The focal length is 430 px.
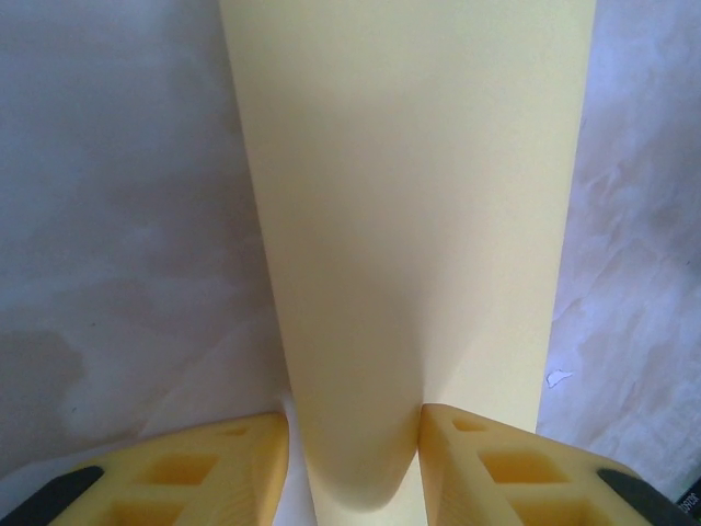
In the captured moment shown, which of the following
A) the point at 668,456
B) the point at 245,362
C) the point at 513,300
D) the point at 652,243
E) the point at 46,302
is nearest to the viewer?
the point at 46,302

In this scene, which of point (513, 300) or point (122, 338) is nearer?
point (122, 338)

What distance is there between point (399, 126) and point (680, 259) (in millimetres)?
164

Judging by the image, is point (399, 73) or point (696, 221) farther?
point (696, 221)

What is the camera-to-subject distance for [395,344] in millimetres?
97

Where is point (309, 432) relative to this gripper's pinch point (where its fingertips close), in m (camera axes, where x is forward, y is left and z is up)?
(0.000, 0.008, -0.002)

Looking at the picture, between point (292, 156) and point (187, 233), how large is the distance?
0.069 feet

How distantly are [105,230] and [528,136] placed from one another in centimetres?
8.9

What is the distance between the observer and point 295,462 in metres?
0.097

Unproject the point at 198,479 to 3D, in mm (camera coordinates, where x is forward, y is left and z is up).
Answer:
(70, 24, -35)

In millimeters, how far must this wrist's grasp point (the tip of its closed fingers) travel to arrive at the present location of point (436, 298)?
34

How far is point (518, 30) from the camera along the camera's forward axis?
87mm

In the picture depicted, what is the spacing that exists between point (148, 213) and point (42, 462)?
43 mm

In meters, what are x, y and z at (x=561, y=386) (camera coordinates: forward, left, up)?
(0.156, -0.080, -0.044)

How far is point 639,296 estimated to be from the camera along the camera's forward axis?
0.167 meters

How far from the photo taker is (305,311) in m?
0.082

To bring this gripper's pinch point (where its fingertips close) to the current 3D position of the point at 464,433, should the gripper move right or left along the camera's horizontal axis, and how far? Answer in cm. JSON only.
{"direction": "right", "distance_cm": 2.1}

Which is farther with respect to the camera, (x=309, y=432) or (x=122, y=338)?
(x=309, y=432)

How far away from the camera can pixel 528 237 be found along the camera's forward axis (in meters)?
0.112

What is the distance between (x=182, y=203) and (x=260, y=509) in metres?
0.056

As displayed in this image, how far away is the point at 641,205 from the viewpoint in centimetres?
14.3

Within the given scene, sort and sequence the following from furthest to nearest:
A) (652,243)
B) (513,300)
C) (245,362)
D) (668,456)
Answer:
(668,456), (652,243), (513,300), (245,362)

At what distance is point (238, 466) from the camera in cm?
6.6

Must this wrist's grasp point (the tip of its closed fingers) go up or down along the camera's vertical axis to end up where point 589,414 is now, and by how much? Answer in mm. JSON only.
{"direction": "down", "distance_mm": 28}

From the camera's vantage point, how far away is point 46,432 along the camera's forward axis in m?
0.066

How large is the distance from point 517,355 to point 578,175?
5.4cm

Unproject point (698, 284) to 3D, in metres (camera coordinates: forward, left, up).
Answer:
(0.198, -0.165, -0.008)
